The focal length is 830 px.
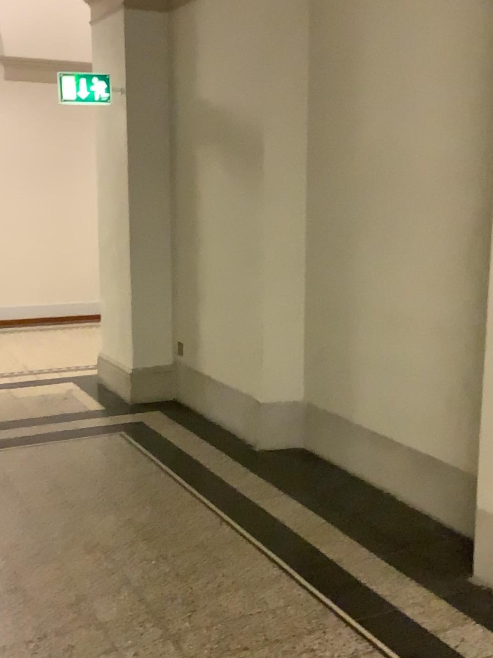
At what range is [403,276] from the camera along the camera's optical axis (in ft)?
13.4

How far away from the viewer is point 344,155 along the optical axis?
4455 mm

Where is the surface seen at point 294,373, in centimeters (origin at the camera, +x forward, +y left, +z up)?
(497, -28, -27)

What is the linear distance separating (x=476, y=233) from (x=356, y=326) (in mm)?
1038

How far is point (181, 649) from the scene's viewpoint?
2.83 metres

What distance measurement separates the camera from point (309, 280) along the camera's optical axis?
4862 mm

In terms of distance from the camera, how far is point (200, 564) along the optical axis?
3.49 meters

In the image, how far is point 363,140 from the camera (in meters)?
4.28

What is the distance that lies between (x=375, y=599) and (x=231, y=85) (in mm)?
2984

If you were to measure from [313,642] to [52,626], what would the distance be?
3.06 feet

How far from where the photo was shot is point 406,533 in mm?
3817

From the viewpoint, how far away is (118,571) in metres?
3.40

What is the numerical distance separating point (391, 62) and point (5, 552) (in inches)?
114

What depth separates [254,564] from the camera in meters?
3.50

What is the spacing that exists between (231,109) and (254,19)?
50 cm

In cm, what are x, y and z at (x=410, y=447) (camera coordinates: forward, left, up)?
(412, -82, -59)

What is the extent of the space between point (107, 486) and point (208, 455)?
0.73 m

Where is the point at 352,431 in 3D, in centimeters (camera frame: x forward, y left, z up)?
(460, -59, -57)
